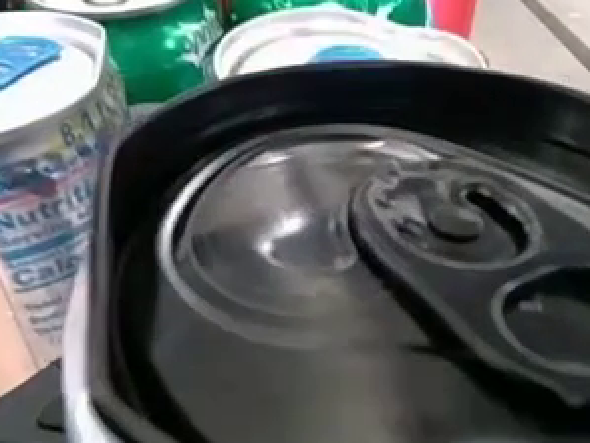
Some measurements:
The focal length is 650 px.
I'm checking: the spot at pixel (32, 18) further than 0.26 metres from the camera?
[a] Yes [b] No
b
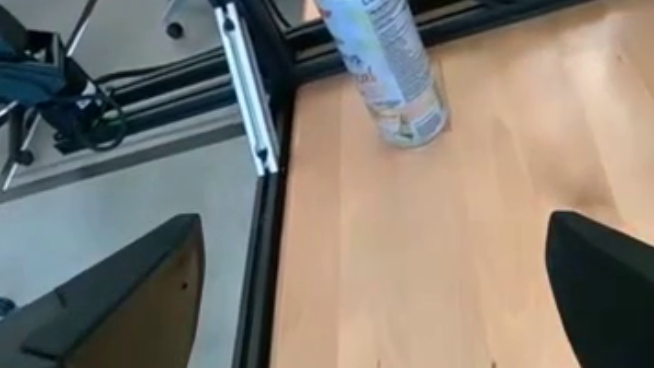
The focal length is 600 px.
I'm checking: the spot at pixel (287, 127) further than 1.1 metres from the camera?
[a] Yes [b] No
b
